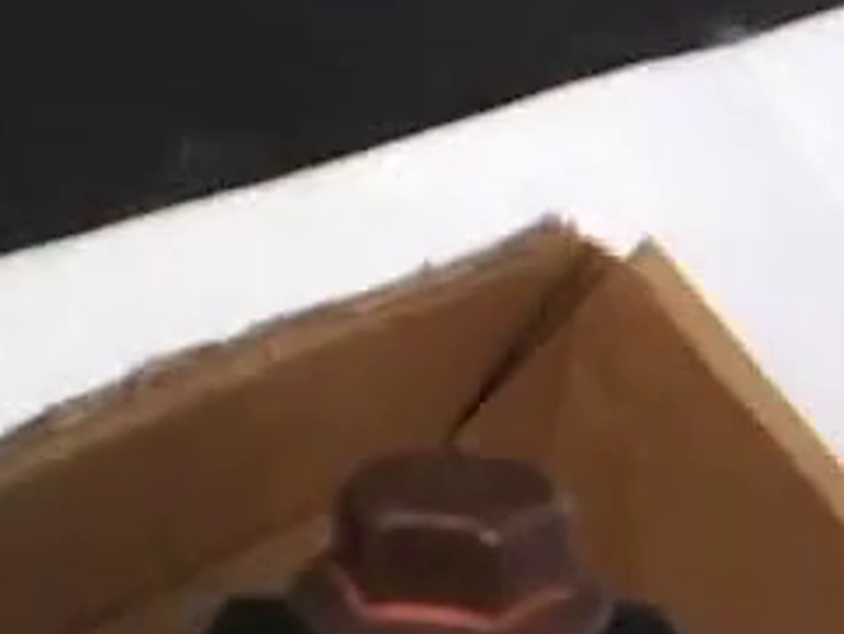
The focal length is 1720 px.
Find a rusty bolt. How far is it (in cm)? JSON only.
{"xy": [450, 565], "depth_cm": 10.3}
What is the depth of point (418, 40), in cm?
27.4
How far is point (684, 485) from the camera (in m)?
0.194
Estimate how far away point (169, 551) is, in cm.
19.0
